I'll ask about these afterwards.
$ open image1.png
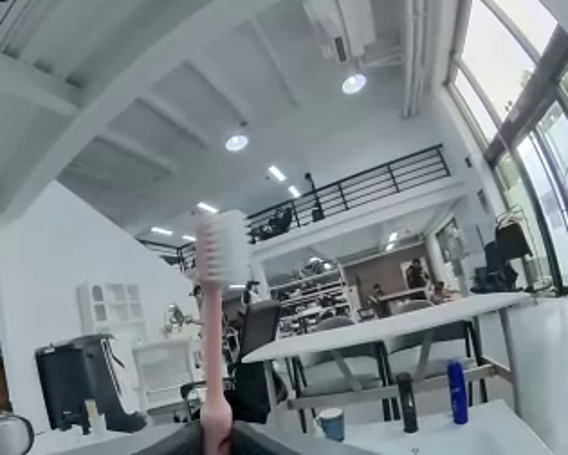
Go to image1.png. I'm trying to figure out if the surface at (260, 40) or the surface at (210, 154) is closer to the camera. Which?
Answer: the surface at (260, 40)
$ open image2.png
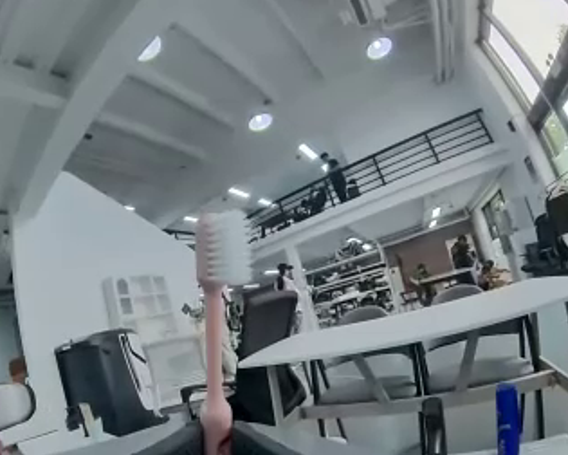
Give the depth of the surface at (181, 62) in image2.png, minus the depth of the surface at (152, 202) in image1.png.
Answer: -8 feet
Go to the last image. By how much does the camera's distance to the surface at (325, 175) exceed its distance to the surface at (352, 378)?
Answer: 17 feet
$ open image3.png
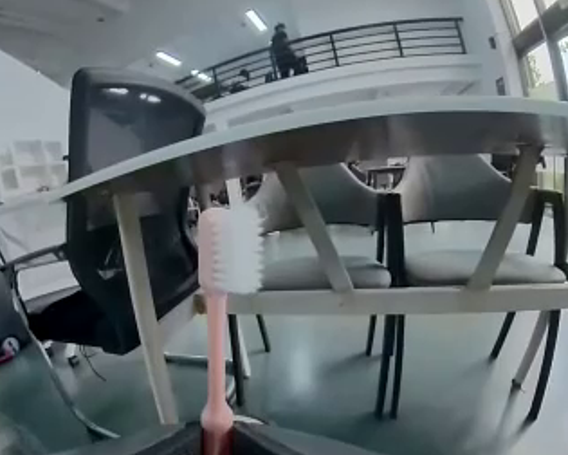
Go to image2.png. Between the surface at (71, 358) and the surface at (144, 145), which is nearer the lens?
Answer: the surface at (71, 358)
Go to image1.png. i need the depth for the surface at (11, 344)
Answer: 5 feet
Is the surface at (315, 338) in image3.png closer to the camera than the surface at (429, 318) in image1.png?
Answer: no
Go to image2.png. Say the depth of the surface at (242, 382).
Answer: 3 feet
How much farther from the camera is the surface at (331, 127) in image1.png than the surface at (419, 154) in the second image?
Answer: 4 feet
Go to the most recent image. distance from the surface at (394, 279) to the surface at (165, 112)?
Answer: 2 feet
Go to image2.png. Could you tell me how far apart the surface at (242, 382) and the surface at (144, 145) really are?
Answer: 22 feet
